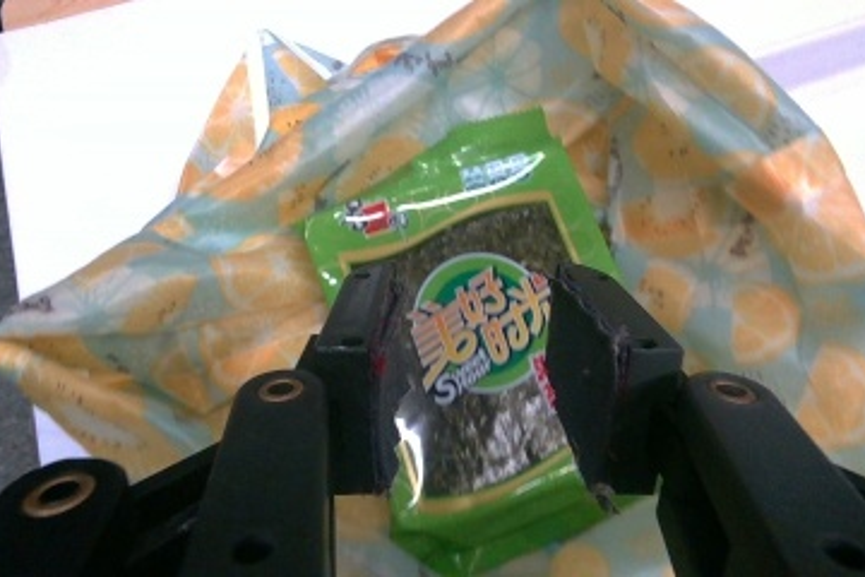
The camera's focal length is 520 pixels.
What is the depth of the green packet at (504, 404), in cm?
19.6
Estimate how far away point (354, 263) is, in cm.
19.6
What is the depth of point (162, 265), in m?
0.171
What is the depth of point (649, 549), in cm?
17.9
